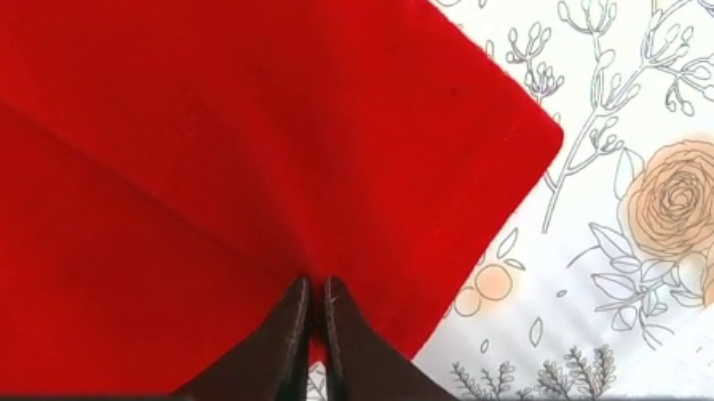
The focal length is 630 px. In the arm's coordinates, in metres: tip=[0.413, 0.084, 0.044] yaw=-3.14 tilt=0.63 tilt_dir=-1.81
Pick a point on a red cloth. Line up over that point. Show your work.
Red cloth: at (131, 88)
Spot straight below the gripper: (303, 259)
Error right in the image ≈ -0.042 m
Error up in the image ≈ 0.046 m
Image right, in the arm's axes = (cos(yaw), sin(yaw)) = (cos(-3.14), sin(-3.14)) = (-1.000, -0.002)
Image up, in the arm's axes = (-sin(yaw), cos(yaw)) = (0.002, -1.000)
Move = error right × image right + error up × image up = -0.042 × (-1.000, -0.002) + 0.046 × (0.002, -1.000) = (0.042, -0.046) m
Goal = tip + move = (0.413, 0.084) + (0.042, -0.046) = (0.455, 0.038) m
Distance to move = √(0.042² + (-0.046)²) = 0.062 m
Lined up before moving (within 0.02 m)? 0.062 ≥ 0.02, so no
